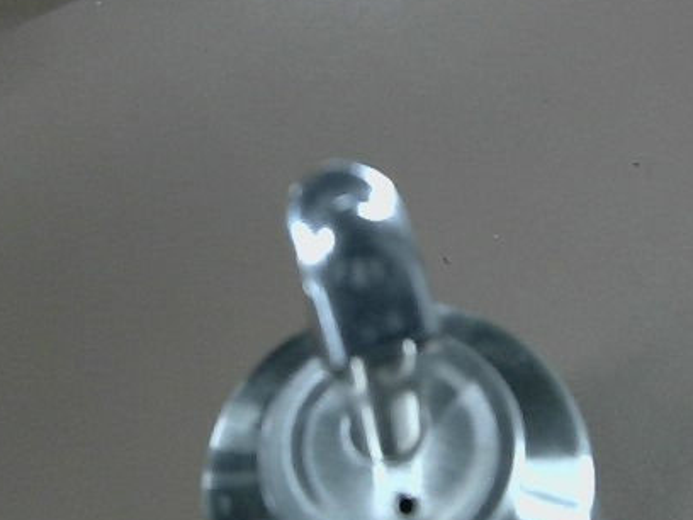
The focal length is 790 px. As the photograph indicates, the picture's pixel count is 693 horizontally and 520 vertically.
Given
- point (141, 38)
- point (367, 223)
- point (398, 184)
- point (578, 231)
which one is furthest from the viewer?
point (141, 38)

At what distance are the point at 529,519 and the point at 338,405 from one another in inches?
1.06

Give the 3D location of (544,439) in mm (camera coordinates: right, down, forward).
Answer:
(25, 23, 98)

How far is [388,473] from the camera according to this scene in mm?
92

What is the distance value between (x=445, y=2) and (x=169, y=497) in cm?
27.6

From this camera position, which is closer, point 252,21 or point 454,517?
point 454,517

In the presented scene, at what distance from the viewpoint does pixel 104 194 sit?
361 mm

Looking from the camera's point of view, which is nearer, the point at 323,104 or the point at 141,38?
the point at 323,104

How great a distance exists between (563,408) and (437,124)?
0.269 meters

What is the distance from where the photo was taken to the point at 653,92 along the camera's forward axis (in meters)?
0.351

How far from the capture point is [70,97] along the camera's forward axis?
15.78 inches

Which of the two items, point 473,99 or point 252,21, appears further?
point 252,21

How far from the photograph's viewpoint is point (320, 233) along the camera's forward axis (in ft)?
0.241

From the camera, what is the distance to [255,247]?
332mm

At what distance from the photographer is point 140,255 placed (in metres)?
0.337

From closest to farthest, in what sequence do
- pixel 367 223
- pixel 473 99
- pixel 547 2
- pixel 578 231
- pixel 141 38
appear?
1. pixel 367 223
2. pixel 578 231
3. pixel 473 99
4. pixel 547 2
5. pixel 141 38

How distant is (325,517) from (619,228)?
0.250m

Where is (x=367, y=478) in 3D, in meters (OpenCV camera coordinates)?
(0.003, 0.026, 0.092)

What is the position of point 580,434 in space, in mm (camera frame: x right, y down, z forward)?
(31, 23, 101)

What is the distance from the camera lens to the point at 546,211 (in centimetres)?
32.1

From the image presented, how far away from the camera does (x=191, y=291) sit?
1.060ft

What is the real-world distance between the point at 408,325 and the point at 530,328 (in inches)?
8.90

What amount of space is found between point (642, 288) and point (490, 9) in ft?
0.587
